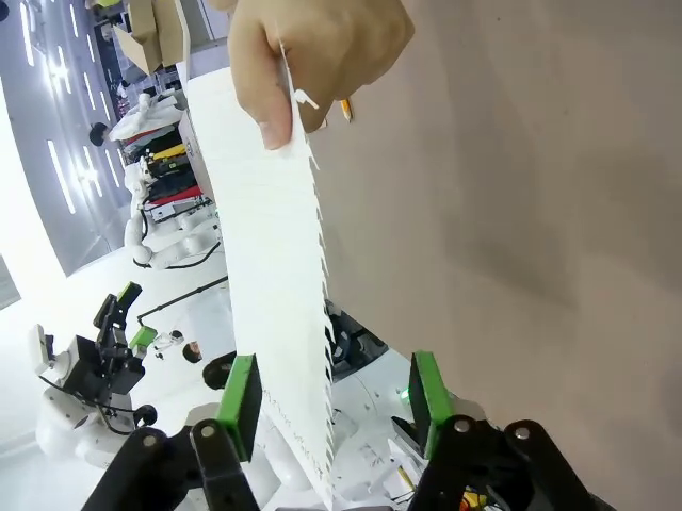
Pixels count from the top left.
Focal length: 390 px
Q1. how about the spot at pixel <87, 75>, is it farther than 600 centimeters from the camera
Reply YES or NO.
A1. NO

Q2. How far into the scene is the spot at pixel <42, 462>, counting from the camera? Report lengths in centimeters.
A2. It's roughly 190.4 centimeters from the lens.

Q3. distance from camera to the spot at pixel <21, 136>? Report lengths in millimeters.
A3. The camera is 2595 millimeters from the spot at pixel <21, 136>.

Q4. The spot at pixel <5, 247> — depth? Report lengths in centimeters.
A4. 246.2 centimeters, roughly.

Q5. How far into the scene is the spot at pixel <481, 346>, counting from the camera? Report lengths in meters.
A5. 0.348 meters.

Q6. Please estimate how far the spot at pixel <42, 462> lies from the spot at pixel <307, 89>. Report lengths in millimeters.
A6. The distance is about 3133 millimeters.

